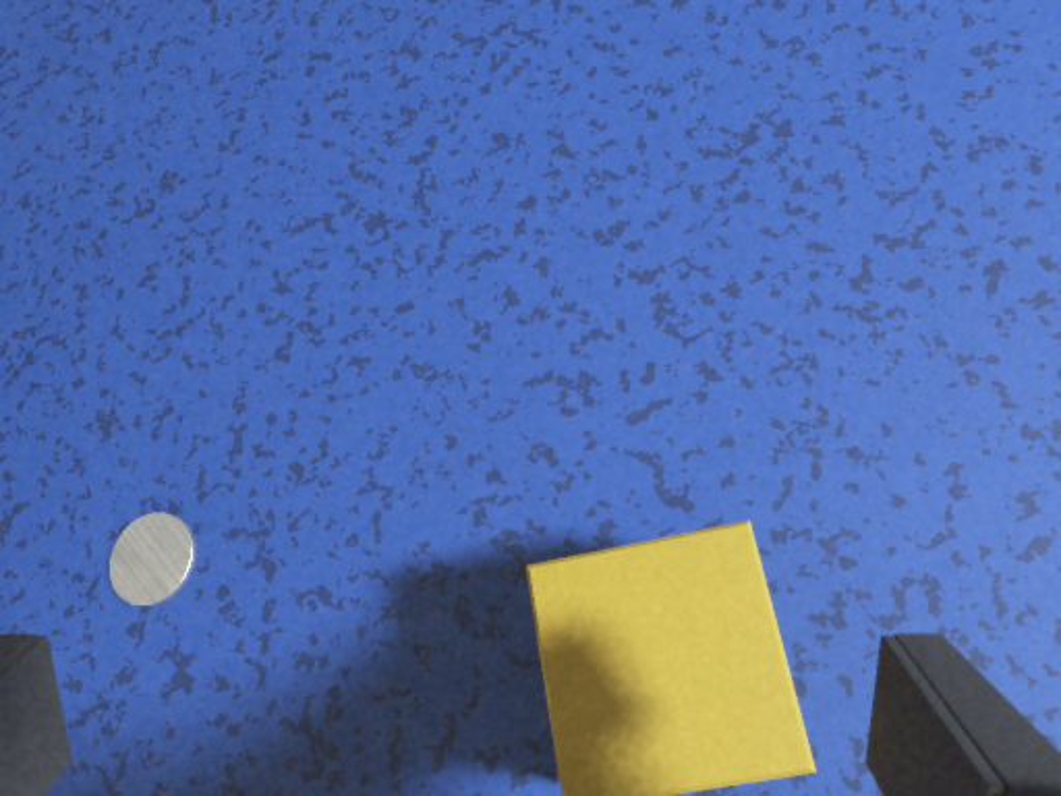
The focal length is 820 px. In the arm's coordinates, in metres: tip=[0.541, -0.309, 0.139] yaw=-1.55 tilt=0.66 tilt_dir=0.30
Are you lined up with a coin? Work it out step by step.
Coin: at (152, 558)
Where the gripper would land if it went straight down: (546, 697)
Offset right in the image ≈ -0.112 m
Offset up in the image ≈ 0.033 m
Image right, in the arm's axes = (cos(yaw), sin(yaw)) = (cos(-1.55), sin(-1.55)) = (0.021, -1.000)
Image up, in the arm's axes = (-sin(yaw), cos(yaw)) = (1.000, 0.021)
Move = offset right * image right + offset up * image up = -0.112 * (0.021, -1.000) + 0.033 * (1.000, 0.021) = (0.031, 0.113) m
Target = tip + move = (0.541, -0.309) + (0.031, 0.113) = (0.572, -0.196) m
Length of the move = sqrt(0.031^2 + 0.113^2) = 0.117 m
Lined up (within 0.02 m)? 0.117 >= 0.02, so no
